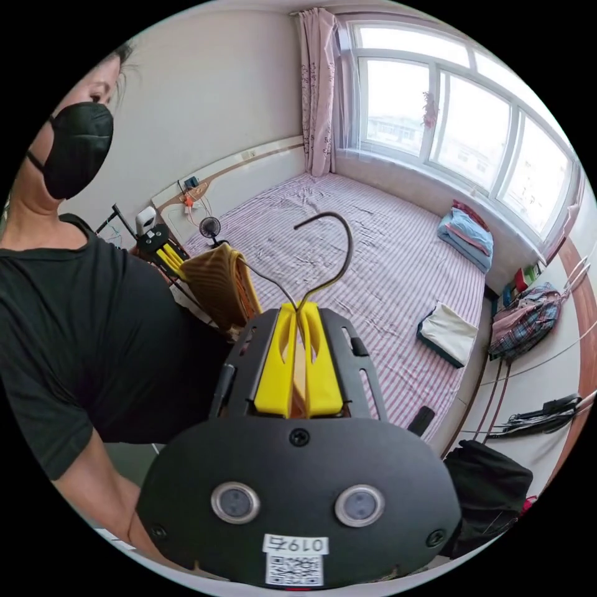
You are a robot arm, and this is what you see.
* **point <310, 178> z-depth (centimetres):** 178.9
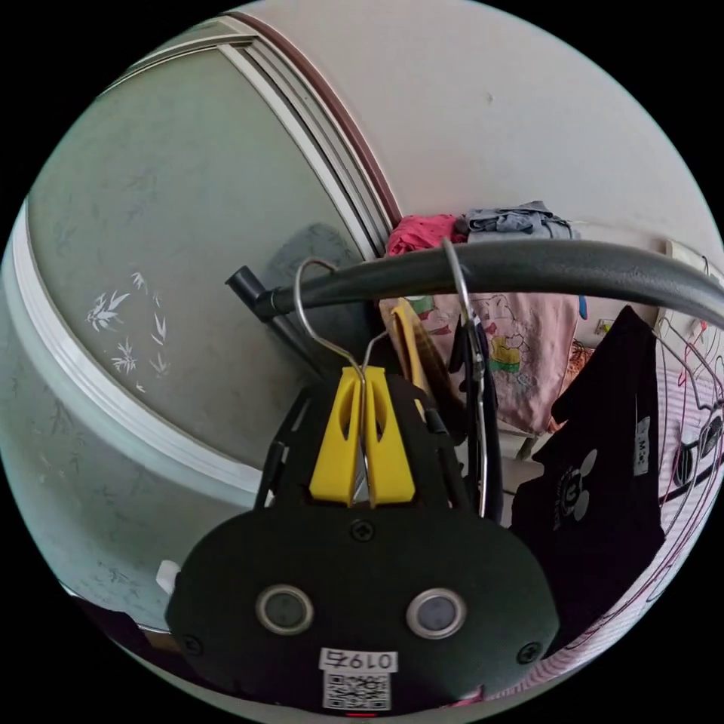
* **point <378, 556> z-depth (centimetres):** 3.8
